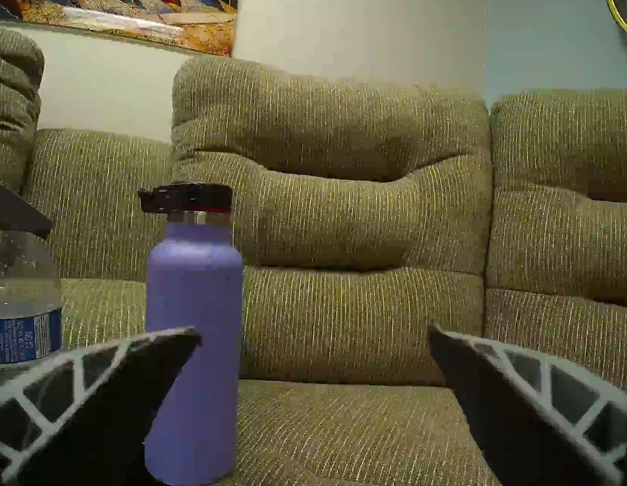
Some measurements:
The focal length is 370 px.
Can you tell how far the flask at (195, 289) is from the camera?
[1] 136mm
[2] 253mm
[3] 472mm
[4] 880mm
[2]
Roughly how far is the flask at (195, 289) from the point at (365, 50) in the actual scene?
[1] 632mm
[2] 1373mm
[2]
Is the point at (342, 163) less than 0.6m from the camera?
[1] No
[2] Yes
[1]
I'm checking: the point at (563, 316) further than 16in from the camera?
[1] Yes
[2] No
[1]
